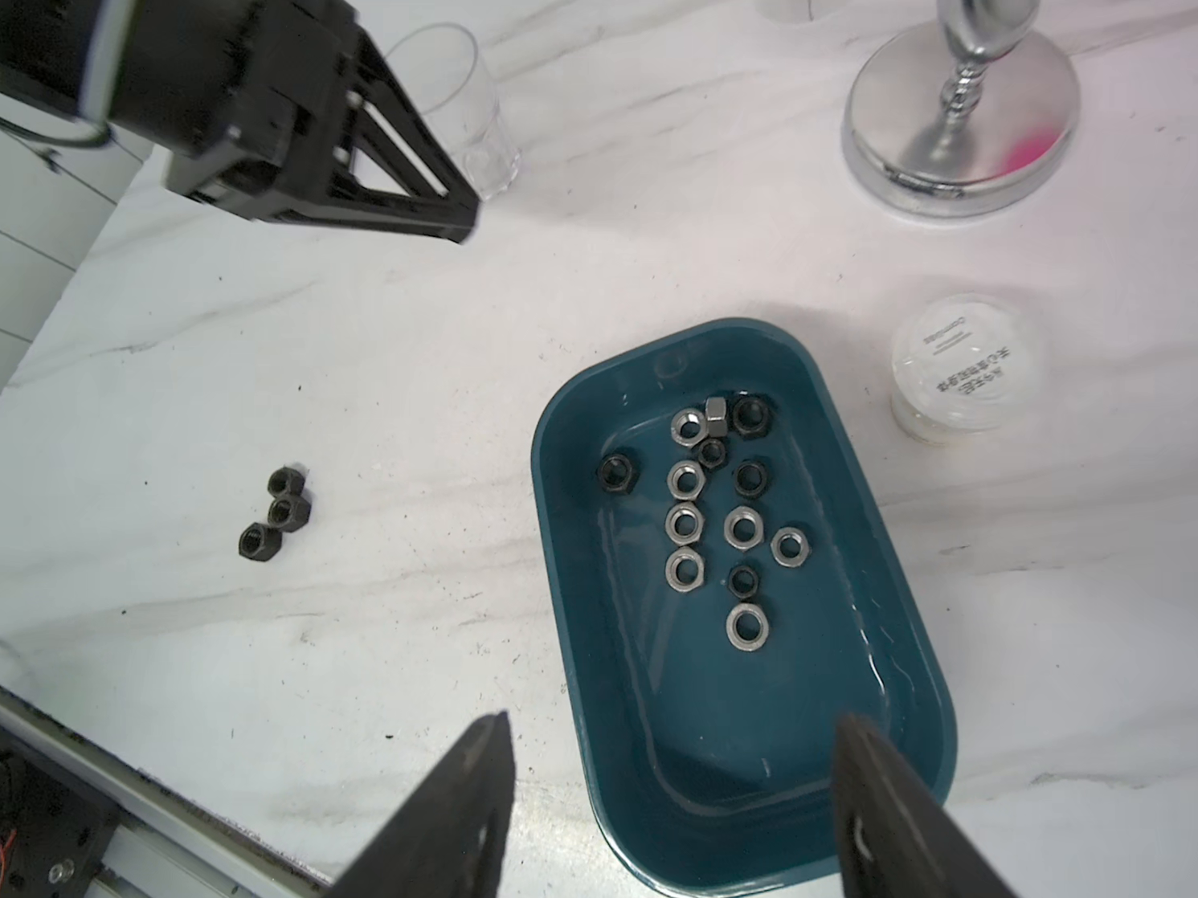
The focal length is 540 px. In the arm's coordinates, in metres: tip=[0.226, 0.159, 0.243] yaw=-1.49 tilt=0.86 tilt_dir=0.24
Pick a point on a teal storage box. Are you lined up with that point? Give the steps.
Teal storage box: at (755, 747)
Where the gripper would land if lowered vertically: (753, 693)
Error right in the image ≈ 0.000 m
Error up in the image ≈ -0.025 m
Image right, in the arm's axes = (cos(yaw), sin(yaw)) = (cos(-1.49), sin(-1.49)) = (0.081, -0.997)
Image up, in the arm's axes = (-sin(yaw), cos(yaw)) = (0.997, 0.081)
Move = error right × image right + error up × image up = 0.000 × (0.081, -0.997) + (-0.025) × (0.997, 0.081) = (-0.025, -0.002) m
Target = tip + move = (0.226, 0.159) + (-0.025, -0.002) = (0.201, 0.157) m
Distance to move = √((-0.025)² + (-0.002)²) = 0.025 m
Lined up (within 0.02 m)? 0.025 ≥ 0.02, so no
